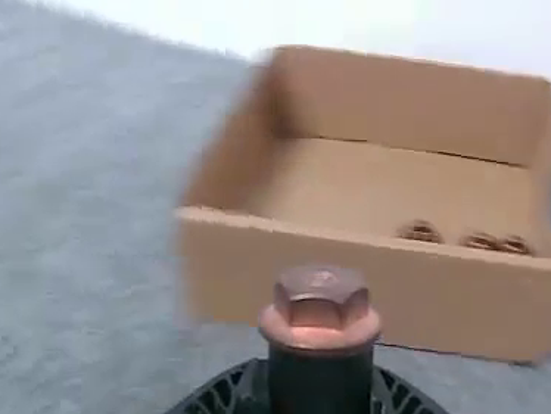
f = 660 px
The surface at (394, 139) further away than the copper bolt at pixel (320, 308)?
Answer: yep
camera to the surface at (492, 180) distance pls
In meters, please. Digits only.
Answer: 0.442
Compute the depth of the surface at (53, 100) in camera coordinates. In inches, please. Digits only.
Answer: 20.2
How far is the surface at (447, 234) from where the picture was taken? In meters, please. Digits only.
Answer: 0.398
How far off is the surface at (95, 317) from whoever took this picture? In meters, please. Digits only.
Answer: 0.350
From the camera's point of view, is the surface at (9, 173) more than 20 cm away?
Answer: yep
